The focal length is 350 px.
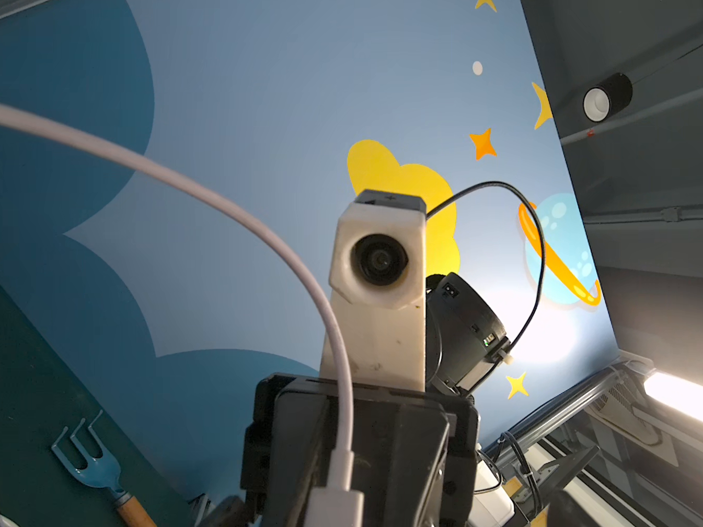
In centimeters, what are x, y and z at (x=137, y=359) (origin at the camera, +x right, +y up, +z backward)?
(-33.8, -14.6, -60.2)

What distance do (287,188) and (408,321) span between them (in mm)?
507

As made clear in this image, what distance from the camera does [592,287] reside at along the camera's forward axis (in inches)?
27.39

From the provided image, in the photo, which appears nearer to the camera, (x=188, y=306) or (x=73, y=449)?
(x=73, y=449)

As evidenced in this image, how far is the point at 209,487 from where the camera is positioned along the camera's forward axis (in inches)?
25.24

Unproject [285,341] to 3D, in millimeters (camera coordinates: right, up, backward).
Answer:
(-114, -133, -632)

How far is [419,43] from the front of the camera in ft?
1.981

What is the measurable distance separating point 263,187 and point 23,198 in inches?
12.15

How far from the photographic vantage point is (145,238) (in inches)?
23.16

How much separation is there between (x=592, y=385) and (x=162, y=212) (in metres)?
0.883

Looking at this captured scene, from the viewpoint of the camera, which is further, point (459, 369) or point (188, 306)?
point (188, 306)

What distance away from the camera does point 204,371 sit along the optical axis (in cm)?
62.0

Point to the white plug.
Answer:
[331,523]

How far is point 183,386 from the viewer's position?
618 mm

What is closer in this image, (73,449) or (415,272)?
(415,272)

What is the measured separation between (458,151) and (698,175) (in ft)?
6.606

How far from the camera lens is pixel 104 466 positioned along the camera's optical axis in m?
0.484

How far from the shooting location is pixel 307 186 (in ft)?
1.988
